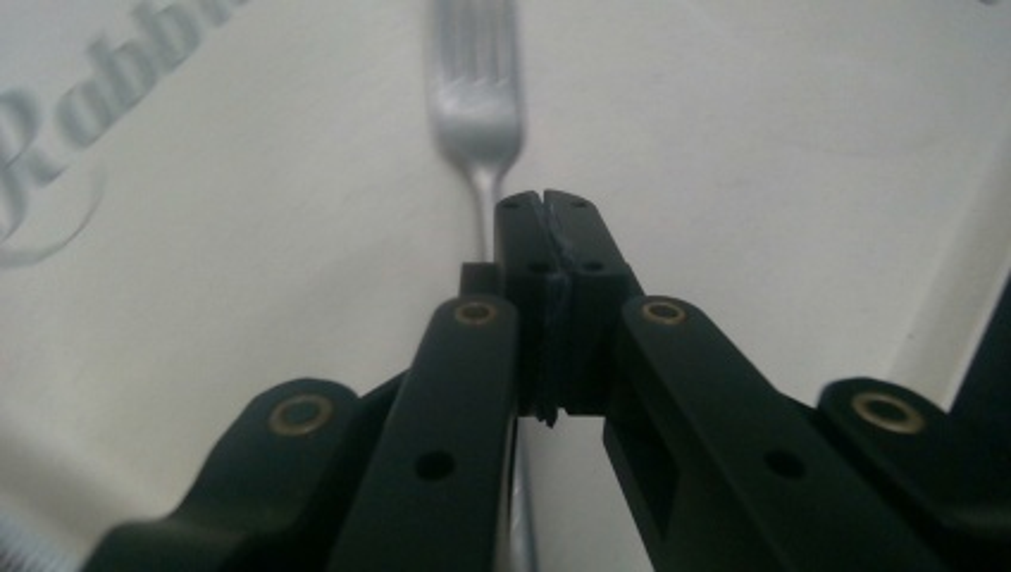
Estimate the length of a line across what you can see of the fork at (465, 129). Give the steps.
Physical size: about 2.2 cm
Edges: (435, 129), (520, 129)
Size in the image = 520 - 435 = 85 px
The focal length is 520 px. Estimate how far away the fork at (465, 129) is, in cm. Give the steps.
Depth = focal length * physical size / size in the image = 520 * 2.2 / 85 = 13.5 cm
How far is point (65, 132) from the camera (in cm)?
11.5
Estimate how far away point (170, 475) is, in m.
0.110
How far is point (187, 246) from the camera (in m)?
0.117
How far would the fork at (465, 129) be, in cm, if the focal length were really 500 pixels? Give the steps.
Depth = focal length * physical size / size in the image = 500 * 2.2 / 85 = 12.9 cm
